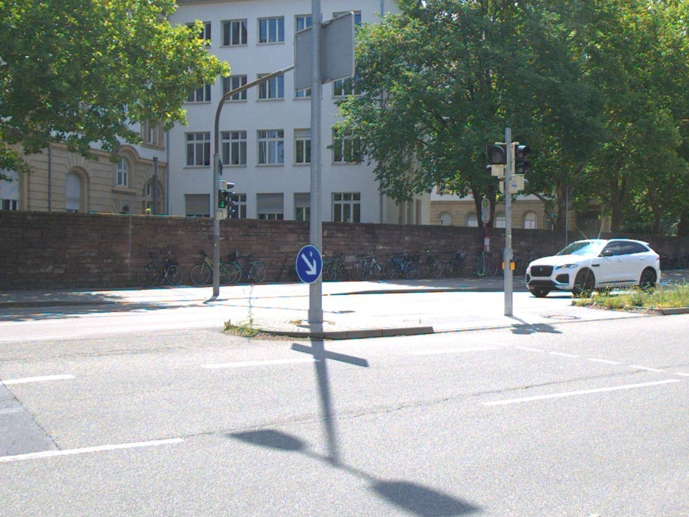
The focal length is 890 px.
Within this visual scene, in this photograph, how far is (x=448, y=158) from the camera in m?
39.5

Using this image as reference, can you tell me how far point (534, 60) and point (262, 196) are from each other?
1953cm

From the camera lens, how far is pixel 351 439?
23.6 ft

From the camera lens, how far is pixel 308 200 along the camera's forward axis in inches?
2006

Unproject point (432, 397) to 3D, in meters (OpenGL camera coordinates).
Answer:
(0.86, -1.29, -8.69)

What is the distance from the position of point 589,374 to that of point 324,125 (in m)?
41.4

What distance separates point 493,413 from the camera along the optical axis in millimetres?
7988

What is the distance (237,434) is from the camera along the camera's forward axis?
23.3 feet

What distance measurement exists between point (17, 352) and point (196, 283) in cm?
2026

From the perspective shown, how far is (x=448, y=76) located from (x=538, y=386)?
31.3 metres

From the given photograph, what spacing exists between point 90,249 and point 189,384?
21002 millimetres

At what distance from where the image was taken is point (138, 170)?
50.8 metres

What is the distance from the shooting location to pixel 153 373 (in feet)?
32.8

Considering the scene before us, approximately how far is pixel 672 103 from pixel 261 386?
4398 centimetres

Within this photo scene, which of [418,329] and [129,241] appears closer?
[418,329]

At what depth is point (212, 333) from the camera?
549 inches

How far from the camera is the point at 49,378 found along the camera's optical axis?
9598 mm

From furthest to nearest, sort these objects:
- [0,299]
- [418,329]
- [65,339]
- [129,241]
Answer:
[129,241] > [0,299] > [418,329] > [65,339]

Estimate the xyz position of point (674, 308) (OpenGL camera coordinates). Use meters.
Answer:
(6.86, -0.99, -18.11)

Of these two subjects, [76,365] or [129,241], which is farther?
[129,241]

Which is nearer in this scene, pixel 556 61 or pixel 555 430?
pixel 555 430

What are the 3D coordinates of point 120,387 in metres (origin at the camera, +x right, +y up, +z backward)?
(-2.24, -1.23, -9.08)

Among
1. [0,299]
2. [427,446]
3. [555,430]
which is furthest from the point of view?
[0,299]
